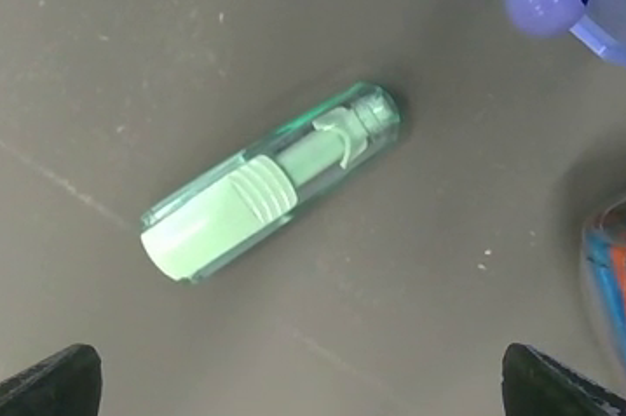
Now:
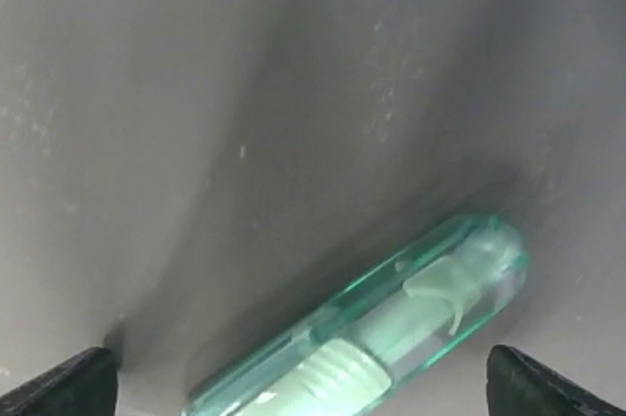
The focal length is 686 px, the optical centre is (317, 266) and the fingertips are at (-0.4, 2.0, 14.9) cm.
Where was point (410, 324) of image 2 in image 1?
[314, 153]
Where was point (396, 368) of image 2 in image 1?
[302, 189]
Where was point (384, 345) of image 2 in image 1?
[294, 166]
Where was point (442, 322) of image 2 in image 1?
[336, 156]
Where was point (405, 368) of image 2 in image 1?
[309, 191]
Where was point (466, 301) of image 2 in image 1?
[354, 142]
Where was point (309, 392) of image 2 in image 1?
[238, 195]
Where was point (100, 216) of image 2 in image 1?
[121, 47]
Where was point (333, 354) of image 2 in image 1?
[259, 167]
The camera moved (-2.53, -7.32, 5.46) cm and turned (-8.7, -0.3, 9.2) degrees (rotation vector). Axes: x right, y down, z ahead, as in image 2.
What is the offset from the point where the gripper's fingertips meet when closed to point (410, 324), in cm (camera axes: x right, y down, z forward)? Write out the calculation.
Same point in image 1: (314, 153)
Lens distortion: small
Without the rotation = (314, 153) rotated by (8.7, 0.3, -9.2) degrees = (290, 45)
Shift in y = 45 - 324 = -279 px
Pixels from centre = 45 - 266 = -221 px
Depth = (focal length × move down - pixels from centre × move ahead) / shift = (686 × (-7.32) - (-221) × 5.46) / (-279) = (-5021.52 - (-1206.66)) / (-279) = -3814.86 / (-279) = 13.7 cm
Right of the camera = (x - centre x) × depth / focal length = (410 - 317) × 13.7 / 686 = 1.9 cm
Down from the camera = (y - centre y) × depth / focal length = (324 - 266) × 13.7 / 686 = 1.2 cm
Offset = (right, down, depth) - fingertips = (1.9, 1.2, 13.7) - (-0.4, 2.0, 14.9) = (2.3, -0.8, -1.2) cm
If I closed now, would that point be between the fingertips? maybe
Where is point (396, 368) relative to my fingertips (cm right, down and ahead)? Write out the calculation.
Same point in image 1: (302, 189)
Lens distortion: small
Without the rotation = (302, 189) rotated by (8.7, 0.3, -9.2) degrees = (284, 85)
Shift in y = 85 - 368 = -283 px
Pixels from centre = 85 - 266 = -181 px
Depth = (focal length × move down - pixels from centre × move ahead) / shift = (686 × (-7.32) - (-181) × 5.46) / (-283) = (-5021.52 - (-988.26)) / (-283) = -4033.26 / (-283) = 14.3 cm
Right of the camera = (x - centre x) × depth / focal length = (396 - 317) × 14.3 / 686 = 1.6 cm
Down from the camera = (y - centre y) × depth / focal length = (368 - 266) × 14.3 / 686 = 2.1 cm
Offset = (right, down, depth) - fingertips = (1.6, 2.1, 14.3) - (-0.4, 2.0, 14.9) = (2.0, 0.1, -0.6) cm
If I closed now, would that point be between the fingertips? maybe
